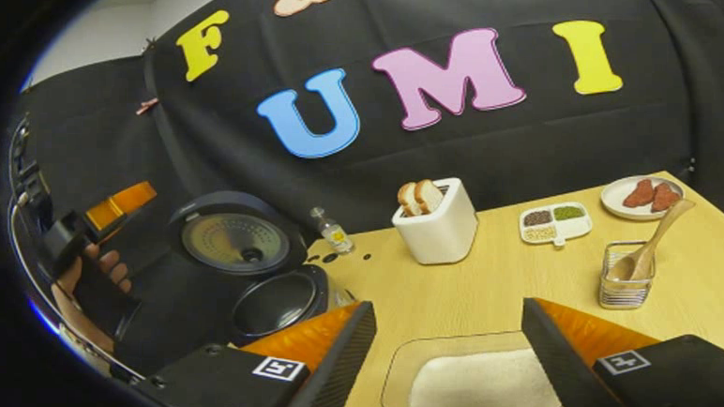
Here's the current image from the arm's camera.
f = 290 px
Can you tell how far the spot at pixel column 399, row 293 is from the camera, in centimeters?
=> That's 59.3 centimeters.
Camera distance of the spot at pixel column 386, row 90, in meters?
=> 0.733 meters.
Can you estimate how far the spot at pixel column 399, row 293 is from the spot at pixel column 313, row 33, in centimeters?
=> Roughly 84.7 centimeters.
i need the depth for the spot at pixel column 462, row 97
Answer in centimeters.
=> It's roughly 67.5 centimeters from the lens.
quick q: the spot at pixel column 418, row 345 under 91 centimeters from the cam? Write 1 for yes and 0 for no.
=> 1
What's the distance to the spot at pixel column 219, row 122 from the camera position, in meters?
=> Depth: 0.900 meters.
